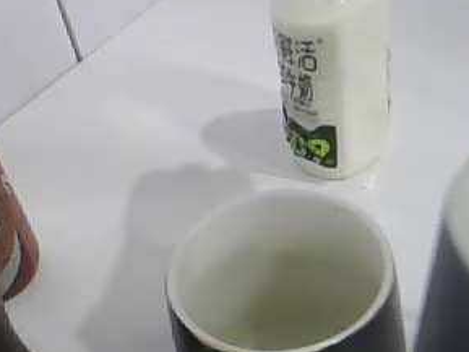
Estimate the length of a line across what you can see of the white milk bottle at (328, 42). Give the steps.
Actual size ≈ 5.6 cm
Endpoints: (275, 42), (388, 42)
Size in pixels = 388 - 275 = 113 px
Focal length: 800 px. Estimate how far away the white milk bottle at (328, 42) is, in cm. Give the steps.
Depth = focal length * actual size / size in pixels = 800 * 5.6 / 113 = 39.6 cm
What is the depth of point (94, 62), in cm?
57.6
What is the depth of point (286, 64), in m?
0.41
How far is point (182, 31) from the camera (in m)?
0.58
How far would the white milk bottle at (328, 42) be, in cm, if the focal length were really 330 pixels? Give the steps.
Depth = focal length * actual size / size in pixels = 330 * 5.6 / 113 = 16.4 cm
